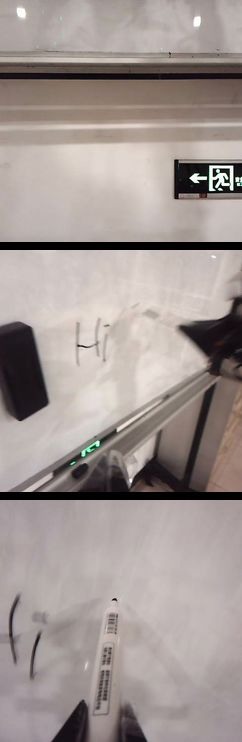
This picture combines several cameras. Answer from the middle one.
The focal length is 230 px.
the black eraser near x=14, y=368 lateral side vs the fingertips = left
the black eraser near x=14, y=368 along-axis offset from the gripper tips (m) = 0.177
